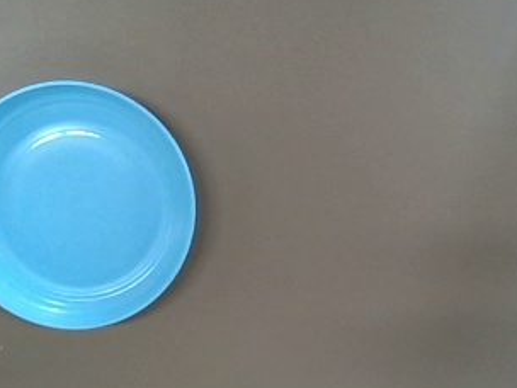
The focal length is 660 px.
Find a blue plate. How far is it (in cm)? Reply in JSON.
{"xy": [70, 206], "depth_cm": 53.5}
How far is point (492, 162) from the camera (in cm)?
53.8
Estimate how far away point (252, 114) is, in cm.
53.2
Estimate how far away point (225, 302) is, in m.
0.550
